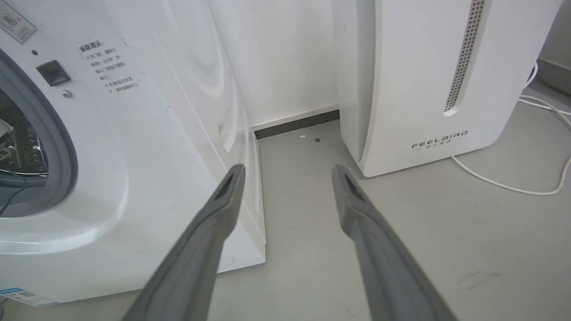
Compared to the surface at (60, 113), how much farther from the lens is the white FEELBIRD appliance at (424, 66)? Reply in plain English. About 0.166 m further away.
Compared to the surface at (209, 26), how much farther from the lens is the surface at (255, 130)? Reply in plain English. About 0.342 m further away.
Compared to the surface at (60, 49), how much farther from the lens is the surface at (301, 101)? Reply in plain English. About 0.644 m further away.
